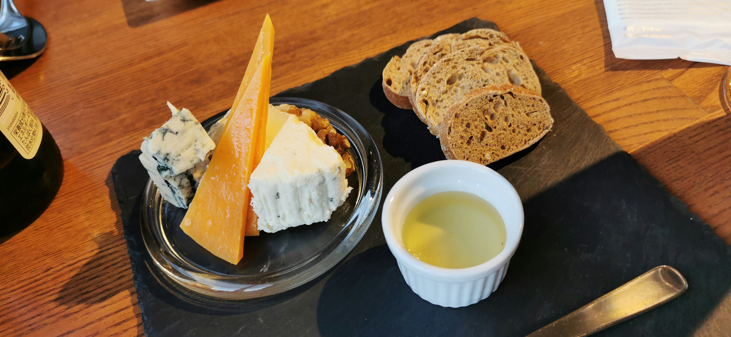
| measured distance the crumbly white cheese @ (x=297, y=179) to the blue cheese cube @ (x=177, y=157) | 0.06 meters |
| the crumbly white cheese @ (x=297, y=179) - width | 0.04 meters |
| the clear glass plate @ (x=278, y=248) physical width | 0.12 meters |
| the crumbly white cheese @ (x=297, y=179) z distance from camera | 0.23 meters |
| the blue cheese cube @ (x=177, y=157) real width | 0.03 meters |
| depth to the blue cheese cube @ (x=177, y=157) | 0.24 meters |
